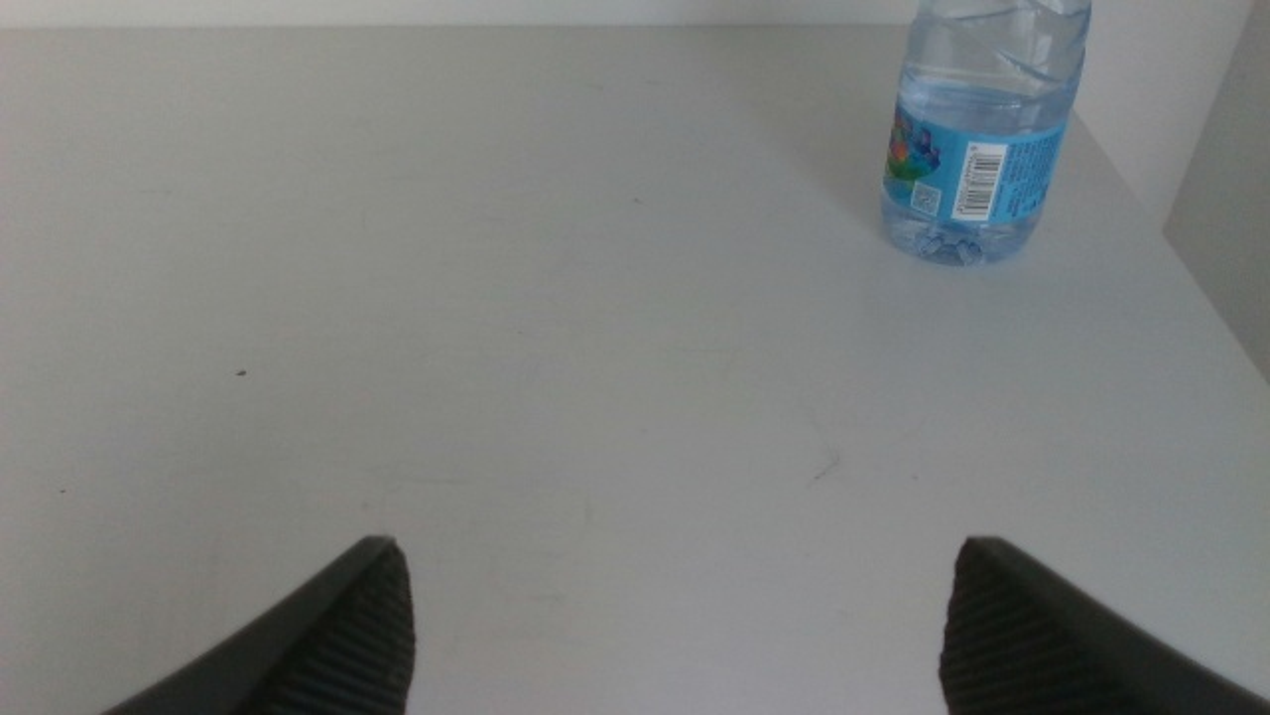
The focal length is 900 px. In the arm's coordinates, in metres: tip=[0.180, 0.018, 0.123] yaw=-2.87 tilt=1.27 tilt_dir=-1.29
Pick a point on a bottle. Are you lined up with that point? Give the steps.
Bottle: at (989, 78)
Where the gripper would land if lowered straight down: below the picture
Gap right in the picture ~ 0.119 m
Gap up in the picture ~ 0.243 m
Picture right, in the arm's axes = (cos(yaw), sin(yaw)) = (cos(-2.87), sin(-2.87)) = (-0.963, -0.268)
Picture up, in the arm's axes = (-sin(yaw), cos(yaw)) = (0.268, -0.963)
Move = gap right * picture right + gap up * picture up = 0.119 * (-0.963, -0.268) + 0.243 * (0.268, -0.963) = (-0.049, -0.266) m
Goal = tip + move = (0.180, 0.018) + (-0.049, -0.266) = (0.131, -0.248) m
Distance to move = sqrt((-0.049)**2 + (-0.266)**2) = 0.270 m
Lined up (within 0.02 m)? 0.270 >= 0.02, so no
